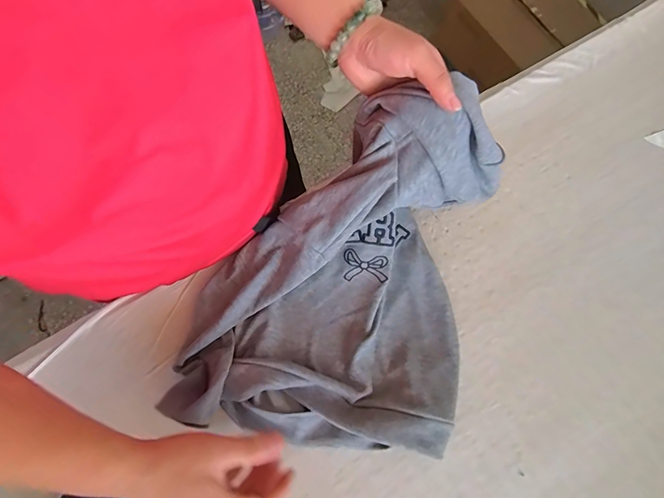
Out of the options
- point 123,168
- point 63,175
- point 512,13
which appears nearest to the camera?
point 63,175

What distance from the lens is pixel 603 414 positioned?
1.563ft

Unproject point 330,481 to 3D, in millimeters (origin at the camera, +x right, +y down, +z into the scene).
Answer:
(-2, 271, 449)

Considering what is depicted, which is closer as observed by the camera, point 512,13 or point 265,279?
point 265,279

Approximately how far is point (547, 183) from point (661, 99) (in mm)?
238

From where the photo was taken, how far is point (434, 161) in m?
0.397

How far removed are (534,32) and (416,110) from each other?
4.150ft

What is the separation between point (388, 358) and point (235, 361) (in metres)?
0.188

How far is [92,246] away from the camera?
11.58 inches

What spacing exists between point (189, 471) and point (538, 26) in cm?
159.2

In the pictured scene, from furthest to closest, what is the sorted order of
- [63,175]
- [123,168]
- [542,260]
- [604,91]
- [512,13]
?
[512,13]
[604,91]
[542,260]
[123,168]
[63,175]

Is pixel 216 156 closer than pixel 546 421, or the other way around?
pixel 216 156

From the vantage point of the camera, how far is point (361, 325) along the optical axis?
479mm

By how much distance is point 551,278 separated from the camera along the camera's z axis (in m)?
0.525

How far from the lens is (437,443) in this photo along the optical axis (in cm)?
44.0

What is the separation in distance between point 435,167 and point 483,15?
1.312 m

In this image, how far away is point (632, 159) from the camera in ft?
1.867

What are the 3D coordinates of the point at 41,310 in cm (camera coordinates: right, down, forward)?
(-95.8, 20.4, 127.2)

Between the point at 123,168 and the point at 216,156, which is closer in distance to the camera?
the point at 123,168

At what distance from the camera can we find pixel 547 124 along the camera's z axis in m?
0.581

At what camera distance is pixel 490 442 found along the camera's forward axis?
47.2cm

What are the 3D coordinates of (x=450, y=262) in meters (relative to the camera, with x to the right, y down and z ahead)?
(0.160, 0.019, 0.521)

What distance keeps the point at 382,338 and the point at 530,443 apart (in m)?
0.219
